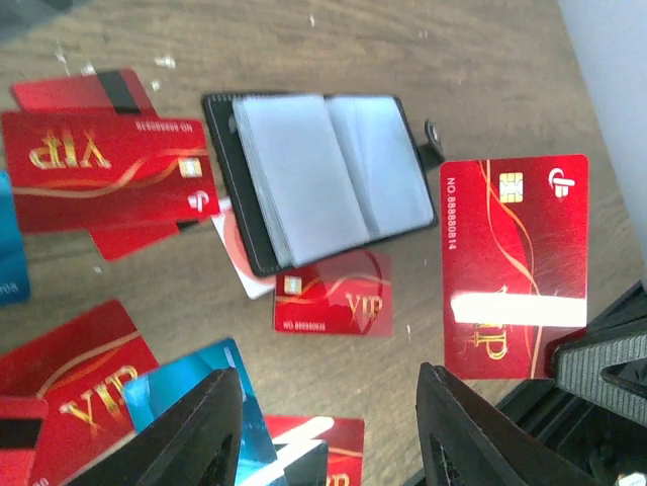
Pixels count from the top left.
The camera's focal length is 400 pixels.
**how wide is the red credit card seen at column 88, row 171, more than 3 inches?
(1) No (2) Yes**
(1)

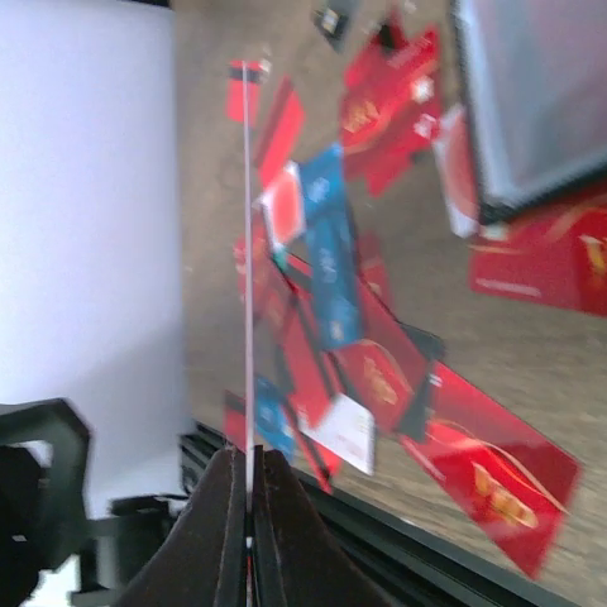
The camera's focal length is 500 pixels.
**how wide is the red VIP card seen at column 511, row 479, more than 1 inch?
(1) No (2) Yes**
(2)

